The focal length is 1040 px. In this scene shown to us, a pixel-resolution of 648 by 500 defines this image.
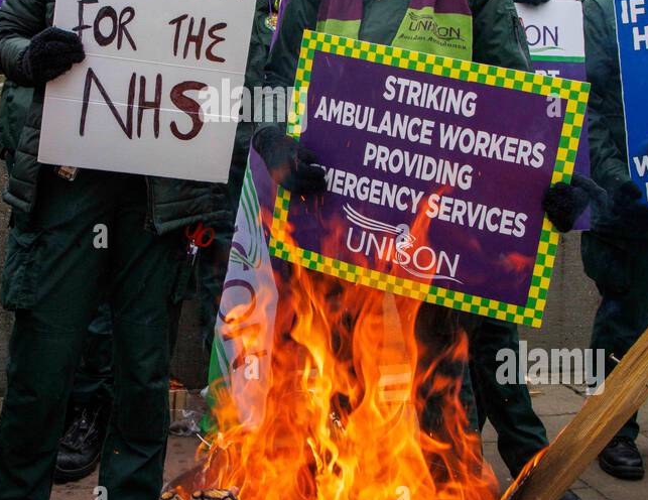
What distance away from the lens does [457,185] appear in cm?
276

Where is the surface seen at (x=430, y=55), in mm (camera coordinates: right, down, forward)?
(283, -515, 2744)

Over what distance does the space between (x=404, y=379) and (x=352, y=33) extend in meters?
1.10

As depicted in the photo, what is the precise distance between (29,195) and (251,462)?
100cm

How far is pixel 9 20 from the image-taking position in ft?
10.1

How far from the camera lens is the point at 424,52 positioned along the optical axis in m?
3.08

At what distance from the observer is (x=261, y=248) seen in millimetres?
3976

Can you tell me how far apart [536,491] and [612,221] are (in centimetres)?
230

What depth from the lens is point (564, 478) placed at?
2.32 metres

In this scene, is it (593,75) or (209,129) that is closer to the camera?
(209,129)

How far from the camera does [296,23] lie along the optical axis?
11.2ft

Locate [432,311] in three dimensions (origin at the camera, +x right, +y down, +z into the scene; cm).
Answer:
(31, 17, 300)

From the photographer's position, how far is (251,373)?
3.05 metres

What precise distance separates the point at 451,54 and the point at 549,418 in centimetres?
270

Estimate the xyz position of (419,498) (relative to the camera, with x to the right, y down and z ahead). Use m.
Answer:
(0.24, 0.62, 2.69)

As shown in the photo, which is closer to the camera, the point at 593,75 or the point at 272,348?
the point at 272,348

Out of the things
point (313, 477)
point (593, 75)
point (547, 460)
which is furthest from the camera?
point (593, 75)

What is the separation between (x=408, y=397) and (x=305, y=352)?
12.0 inches

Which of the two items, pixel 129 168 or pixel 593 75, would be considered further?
pixel 593 75

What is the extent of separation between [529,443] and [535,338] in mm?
2160

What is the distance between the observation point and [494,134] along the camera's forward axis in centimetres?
274

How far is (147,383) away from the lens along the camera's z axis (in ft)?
10.3

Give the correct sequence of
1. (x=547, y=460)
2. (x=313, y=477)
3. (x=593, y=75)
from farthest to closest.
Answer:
1. (x=593, y=75)
2. (x=313, y=477)
3. (x=547, y=460)
